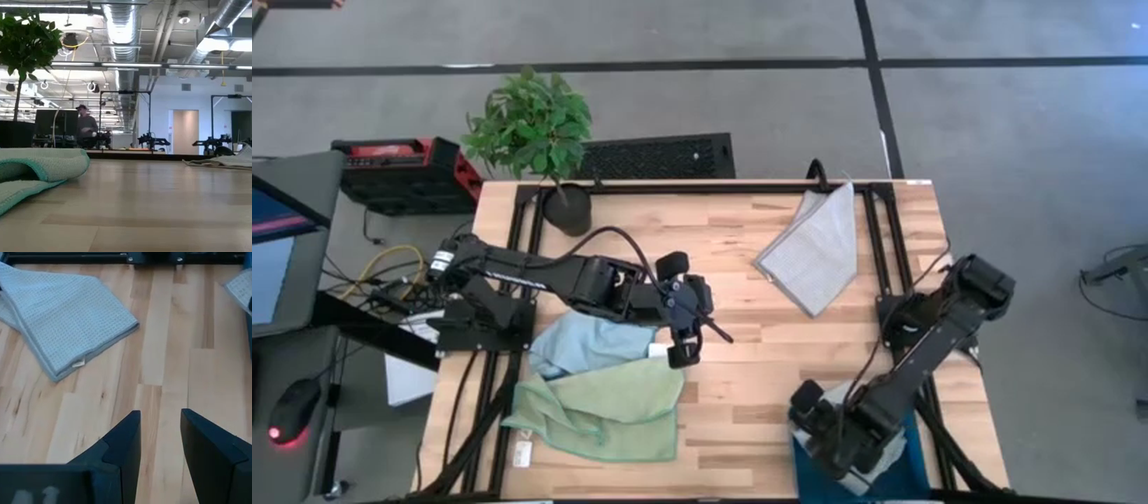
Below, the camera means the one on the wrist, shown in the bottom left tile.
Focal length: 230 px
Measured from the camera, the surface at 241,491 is 0.053 meters away.
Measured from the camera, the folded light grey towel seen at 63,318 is 0.483 meters away.
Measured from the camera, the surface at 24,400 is 0.425 meters away.
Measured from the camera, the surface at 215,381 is 0.384 meters away.
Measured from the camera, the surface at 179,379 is 0.395 meters away.
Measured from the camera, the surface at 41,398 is 0.422 meters away.
